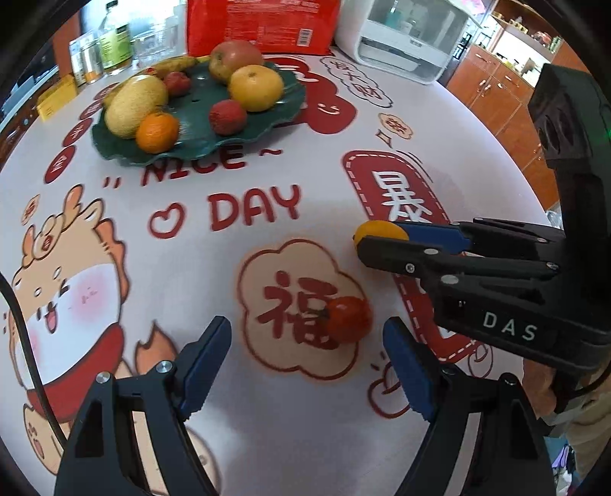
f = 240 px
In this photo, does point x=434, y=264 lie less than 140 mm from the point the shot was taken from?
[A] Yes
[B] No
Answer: A
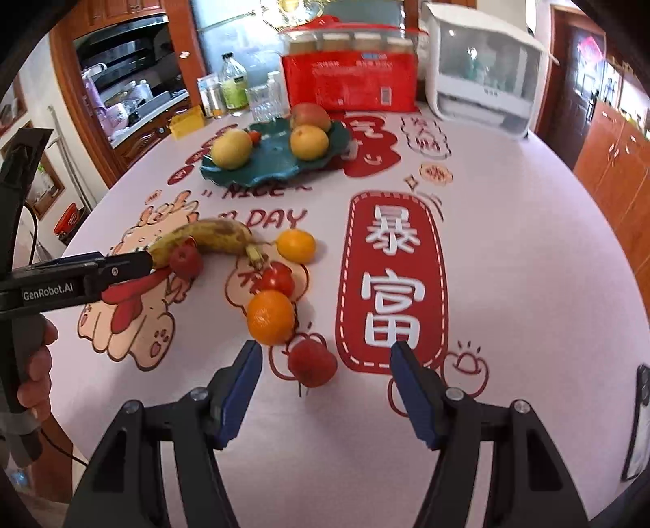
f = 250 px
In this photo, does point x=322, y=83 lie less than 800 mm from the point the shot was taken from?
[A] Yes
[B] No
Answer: A
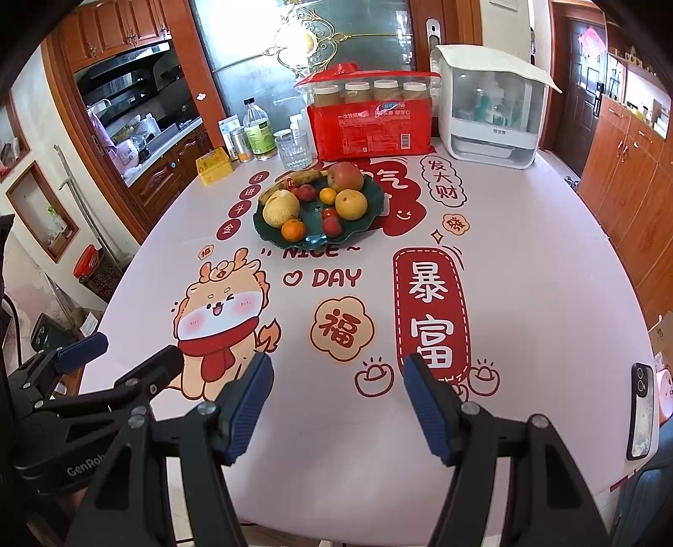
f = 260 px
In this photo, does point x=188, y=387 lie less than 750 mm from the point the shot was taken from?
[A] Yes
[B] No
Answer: A
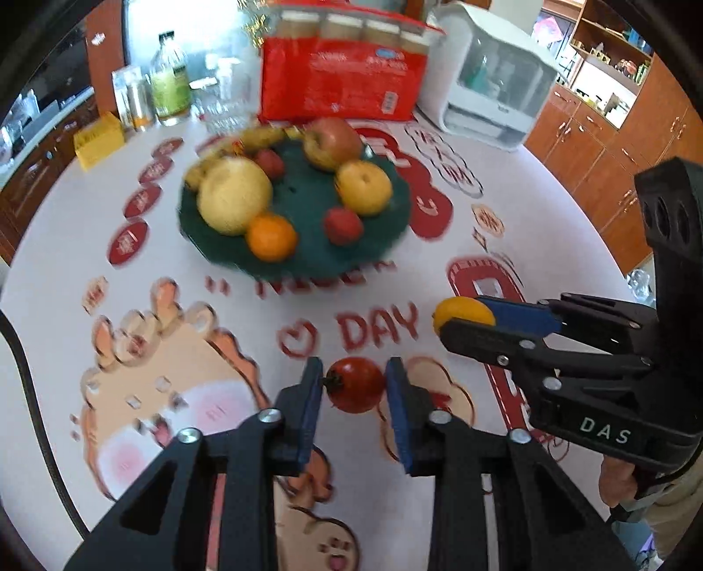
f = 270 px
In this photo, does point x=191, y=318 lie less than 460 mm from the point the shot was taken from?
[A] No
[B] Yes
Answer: B
